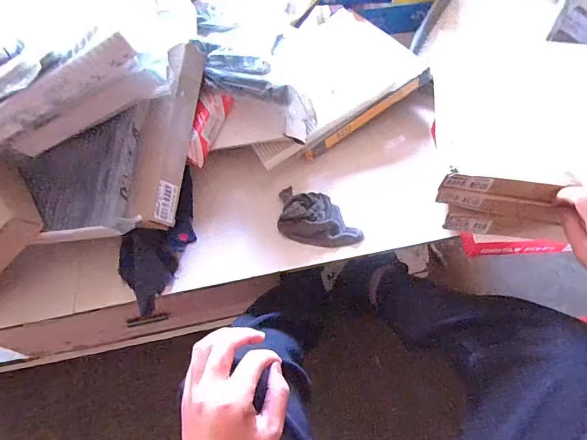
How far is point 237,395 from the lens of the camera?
341 mm

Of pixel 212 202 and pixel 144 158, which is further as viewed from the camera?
pixel 212 202

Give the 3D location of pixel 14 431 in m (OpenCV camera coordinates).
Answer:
(-0.706, 0.537, 1.049)

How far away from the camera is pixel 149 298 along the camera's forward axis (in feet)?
1.81

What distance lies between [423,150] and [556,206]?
26.5 cm

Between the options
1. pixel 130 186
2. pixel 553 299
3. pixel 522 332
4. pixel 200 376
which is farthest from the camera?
pixel 553 299

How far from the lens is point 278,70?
622 mm

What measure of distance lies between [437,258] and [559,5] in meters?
0.59

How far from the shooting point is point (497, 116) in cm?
61.7

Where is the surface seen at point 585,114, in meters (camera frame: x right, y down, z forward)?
(0.408, -0.148, 0.531)

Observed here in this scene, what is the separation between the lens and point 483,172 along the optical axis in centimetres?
60.1

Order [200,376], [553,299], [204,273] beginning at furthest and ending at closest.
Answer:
[553,299]
[204,273]
[200,376]

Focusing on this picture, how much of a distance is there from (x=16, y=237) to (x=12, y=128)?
0.15m

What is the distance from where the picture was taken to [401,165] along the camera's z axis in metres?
0.67

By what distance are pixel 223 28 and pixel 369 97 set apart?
25.3cm

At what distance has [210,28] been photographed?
0.61 metres

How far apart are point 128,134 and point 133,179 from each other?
60 mm

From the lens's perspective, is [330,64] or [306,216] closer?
[306,216]

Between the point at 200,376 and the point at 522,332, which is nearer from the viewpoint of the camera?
the point at 200,376

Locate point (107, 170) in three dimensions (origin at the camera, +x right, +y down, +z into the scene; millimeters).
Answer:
(-236, -63, 518)

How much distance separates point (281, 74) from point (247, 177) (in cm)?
17.0

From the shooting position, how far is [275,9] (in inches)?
25.74

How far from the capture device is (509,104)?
613mm
